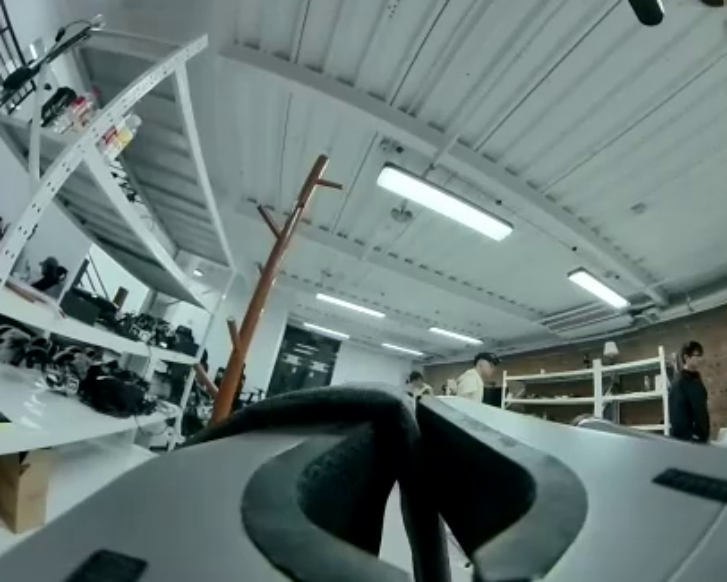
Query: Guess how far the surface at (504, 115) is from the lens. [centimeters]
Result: 144.9 centimeters
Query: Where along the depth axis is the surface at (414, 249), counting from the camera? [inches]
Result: 131.8 inches
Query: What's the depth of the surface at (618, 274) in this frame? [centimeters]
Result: 254.5 centimeters
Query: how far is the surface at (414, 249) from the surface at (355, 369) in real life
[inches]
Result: 154.0 inches
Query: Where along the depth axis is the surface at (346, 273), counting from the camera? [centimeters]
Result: 449.9 centimeters
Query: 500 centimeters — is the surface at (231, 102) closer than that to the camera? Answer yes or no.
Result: yes
